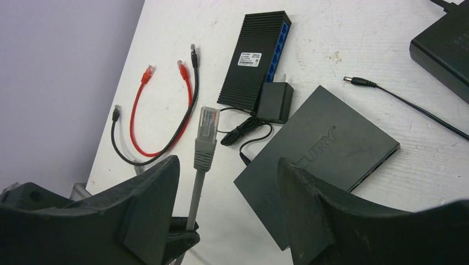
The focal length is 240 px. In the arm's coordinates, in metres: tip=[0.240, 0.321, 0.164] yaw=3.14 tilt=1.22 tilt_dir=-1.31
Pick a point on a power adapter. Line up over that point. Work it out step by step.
Power adapter: pixel (438, 49)
Going straight down, the gripper lands at: (312, 177)
Offset right in the picture ≈ 0.128 m
Offset up in the picture ≈ 0.098 m
Picture right, in the arm's axes = (cos(yaw), sin(yaw)) = (cos(3.14), sin(3.14)) = (-1.000, 0.002)
Picture up, in the arm's axes = (-sin(yaw), cos(yaw)) = (-0.002, -1.000)
Move = offset right × picture right + offset up × picture up = 0.128 × (-1.000, 0.002) + 0.098 × (-0.002, -1.000) = (-0.128, -0.098) m
Goal = tip + move = (0.240, 0.321) + (-0.128, -0.098) = (0.112, 0.223) m
Distance to move = √((-0.128)² + (-0.098)²) = 0.161 m
Already lined up (within 0.02 m)? 0.161 ≥ 0.02, so no
